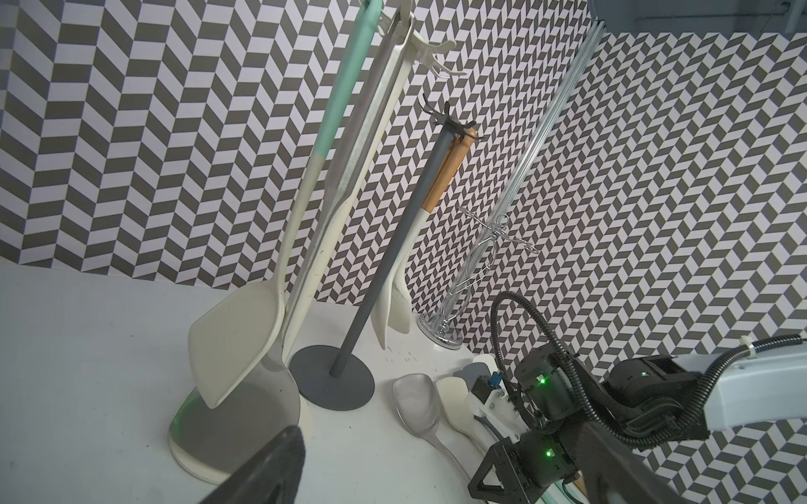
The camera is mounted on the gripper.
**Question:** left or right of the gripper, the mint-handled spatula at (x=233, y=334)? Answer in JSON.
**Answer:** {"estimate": "left"}

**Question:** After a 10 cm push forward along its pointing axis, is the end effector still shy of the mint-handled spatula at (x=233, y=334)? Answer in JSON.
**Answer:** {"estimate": true}

